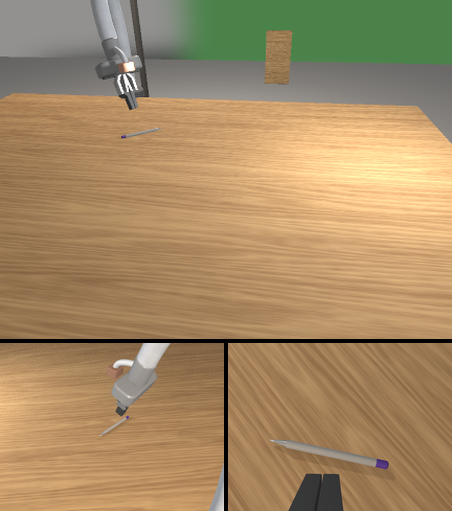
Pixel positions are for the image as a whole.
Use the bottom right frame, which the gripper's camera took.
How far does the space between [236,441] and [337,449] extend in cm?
10.1

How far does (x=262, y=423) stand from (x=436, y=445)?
0.579ft

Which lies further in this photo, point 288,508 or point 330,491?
point 288,508

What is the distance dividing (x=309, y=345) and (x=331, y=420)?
8.9 cm

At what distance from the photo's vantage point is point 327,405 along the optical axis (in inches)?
6.94

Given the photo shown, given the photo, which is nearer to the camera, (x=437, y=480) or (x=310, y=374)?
(x=437, y=480)

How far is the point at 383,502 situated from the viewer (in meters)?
0.158

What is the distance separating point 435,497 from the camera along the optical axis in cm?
15.9

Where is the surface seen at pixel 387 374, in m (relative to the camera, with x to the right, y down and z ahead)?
(0.051, -0.056, 0.183)

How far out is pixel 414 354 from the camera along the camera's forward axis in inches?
7.38

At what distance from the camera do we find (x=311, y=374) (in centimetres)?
18.3

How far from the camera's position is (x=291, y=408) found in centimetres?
17.5

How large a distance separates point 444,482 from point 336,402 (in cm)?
13.0

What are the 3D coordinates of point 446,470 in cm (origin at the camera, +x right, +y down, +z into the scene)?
(10.3, 4.2, 16.4)

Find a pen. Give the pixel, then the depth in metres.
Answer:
(333, 453), 0.159 metres

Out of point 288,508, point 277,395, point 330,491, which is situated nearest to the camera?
point 330,491

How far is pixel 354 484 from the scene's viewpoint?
0.161m

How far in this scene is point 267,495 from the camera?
15.9cm
